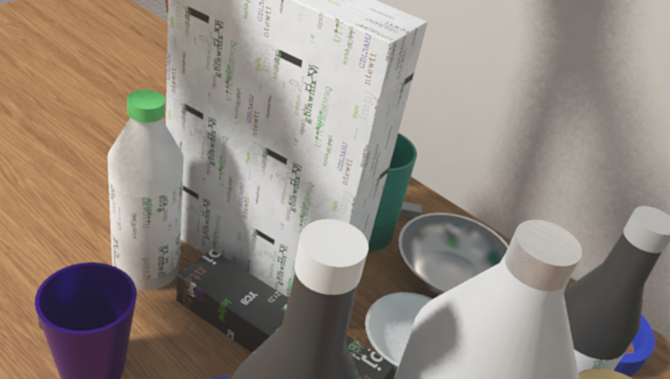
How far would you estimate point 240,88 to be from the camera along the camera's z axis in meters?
0.565

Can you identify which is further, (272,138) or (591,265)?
(591,265)

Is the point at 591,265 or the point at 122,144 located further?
the point at 591,265

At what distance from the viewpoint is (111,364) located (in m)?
0.539

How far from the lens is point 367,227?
0.617 meters

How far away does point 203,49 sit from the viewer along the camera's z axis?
569 mm

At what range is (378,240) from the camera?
0.739m

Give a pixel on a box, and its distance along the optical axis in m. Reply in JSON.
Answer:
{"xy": [284, 119], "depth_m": 0.554}

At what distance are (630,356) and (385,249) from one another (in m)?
0.264

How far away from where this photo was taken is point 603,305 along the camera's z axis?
50.4 cm

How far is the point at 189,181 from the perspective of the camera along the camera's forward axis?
0.660 meters

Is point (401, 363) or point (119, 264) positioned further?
point (119, 264)

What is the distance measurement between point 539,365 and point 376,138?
25.2 centimetres

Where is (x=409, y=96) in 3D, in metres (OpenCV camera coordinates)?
(0.139, -0.173, 1.281)

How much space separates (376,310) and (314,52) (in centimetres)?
26.9

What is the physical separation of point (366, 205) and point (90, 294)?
239 mm

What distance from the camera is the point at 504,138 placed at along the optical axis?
3.869 ft

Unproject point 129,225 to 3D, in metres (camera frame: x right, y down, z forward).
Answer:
(-0.180, 0.031, 0.601)

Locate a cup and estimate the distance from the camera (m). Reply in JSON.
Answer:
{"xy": [86, 309], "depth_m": 0.569}
